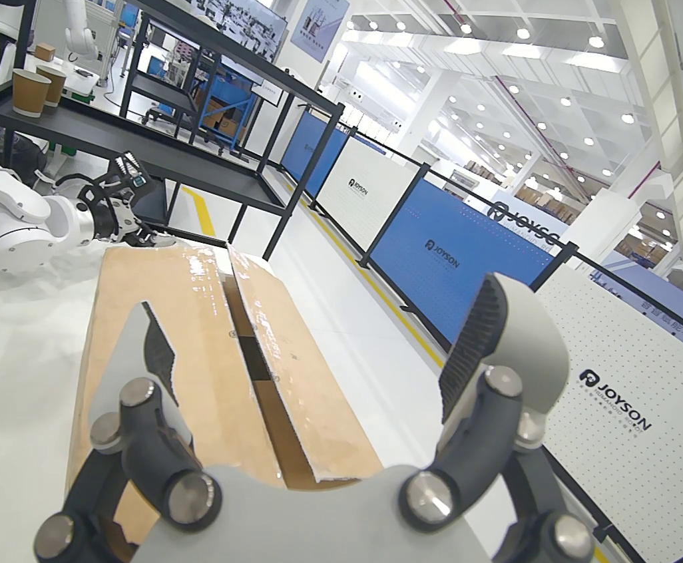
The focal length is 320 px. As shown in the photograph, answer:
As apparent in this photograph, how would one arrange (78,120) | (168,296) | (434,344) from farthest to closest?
1. (434,344)
2. (78,120)
3. (168,296)

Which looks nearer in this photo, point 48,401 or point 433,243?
point 48,401

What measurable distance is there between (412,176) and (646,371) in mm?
2193

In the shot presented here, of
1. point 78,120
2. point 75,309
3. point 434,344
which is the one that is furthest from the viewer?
point 434,344

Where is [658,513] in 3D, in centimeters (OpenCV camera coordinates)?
(156.9, 114.8, 154.1)

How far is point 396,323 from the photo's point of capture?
2.589 metres

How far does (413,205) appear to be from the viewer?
304.8cm

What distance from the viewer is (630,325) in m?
1.766

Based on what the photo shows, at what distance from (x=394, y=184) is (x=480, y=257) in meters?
1.167

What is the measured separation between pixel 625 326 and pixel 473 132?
4930mm

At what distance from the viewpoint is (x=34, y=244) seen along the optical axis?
14.94 inches

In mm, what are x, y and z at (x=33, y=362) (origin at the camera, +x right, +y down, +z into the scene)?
(-373, 100, 363)

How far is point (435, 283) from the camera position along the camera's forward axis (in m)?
2.772

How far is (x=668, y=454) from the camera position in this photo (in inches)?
61.35

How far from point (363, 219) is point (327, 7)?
2371mm

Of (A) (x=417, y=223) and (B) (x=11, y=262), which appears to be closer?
(B) (x=11, y=262)

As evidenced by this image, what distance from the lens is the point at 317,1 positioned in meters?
3.154

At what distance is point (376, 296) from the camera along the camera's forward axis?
279.4cm

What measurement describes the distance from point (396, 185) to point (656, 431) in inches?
99.18

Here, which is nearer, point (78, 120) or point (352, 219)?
point (78, 120)

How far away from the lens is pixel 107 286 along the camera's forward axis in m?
0.292

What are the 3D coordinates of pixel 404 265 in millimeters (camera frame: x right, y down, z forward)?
(569, -111, 3040)

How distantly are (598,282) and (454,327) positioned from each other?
3.272 feet
